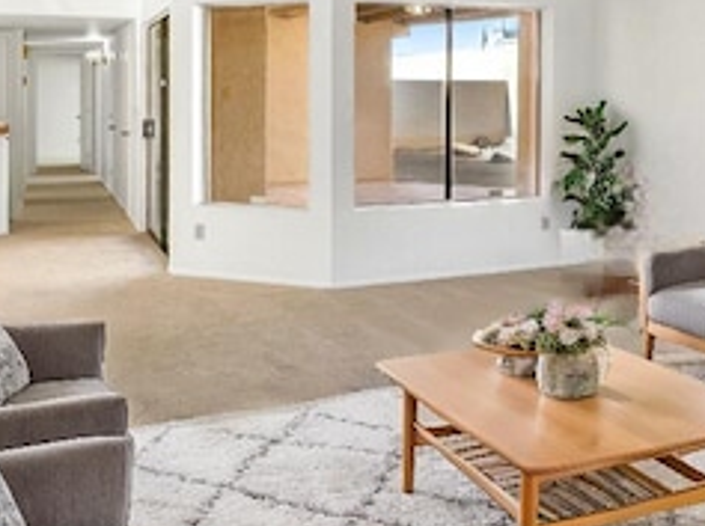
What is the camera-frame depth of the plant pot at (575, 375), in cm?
352.9
